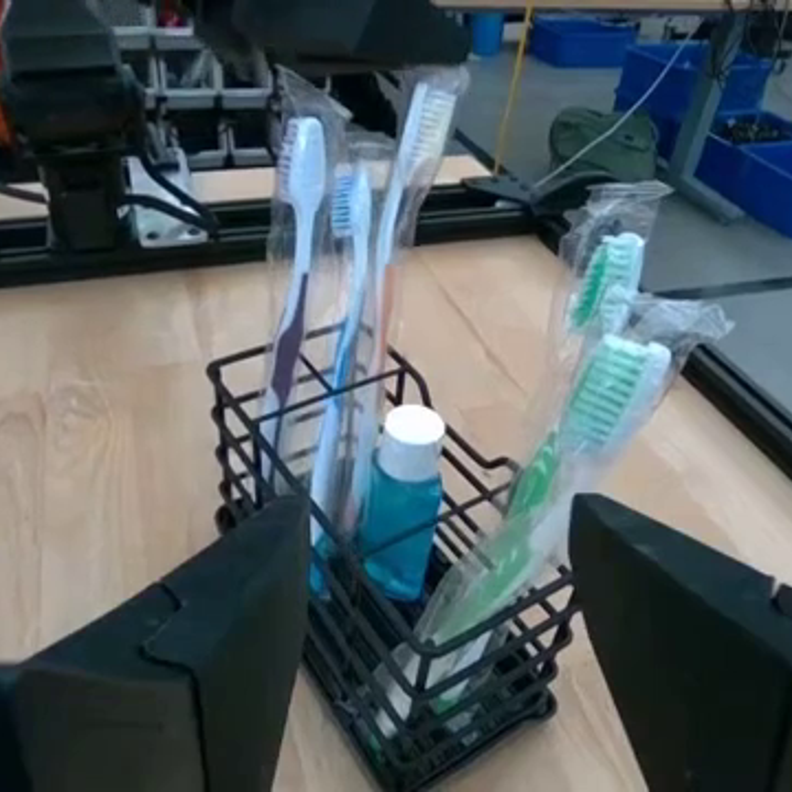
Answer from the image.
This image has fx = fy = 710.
By how much should the gripper move forward to bring its tips level with the toothbrush at pixel <302, 179>? No need to be exact.
About 17cm, forward only.
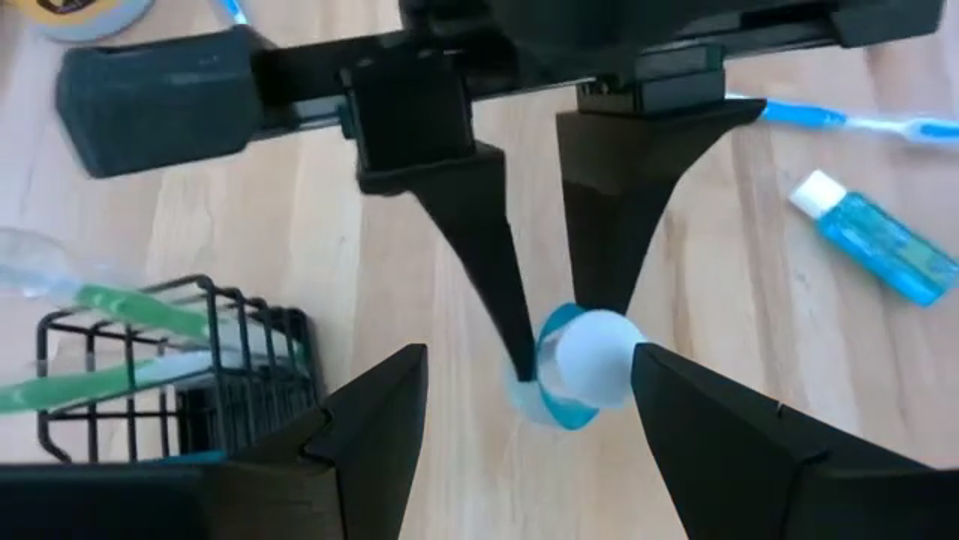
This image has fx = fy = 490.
By how much should the gripper move forward to bring its tips level with the toothbrush at pixel <920, 129>? No need to be exact.
About 21cm, forward only.
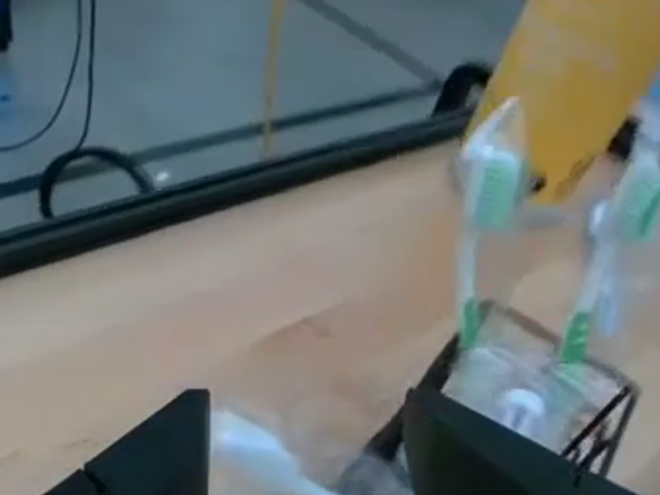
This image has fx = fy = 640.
By how much should the gripper move forward to bring its tips level with the toothbrush at pixel <639, 203>? No need to be exact.
About 13cm, forward only.
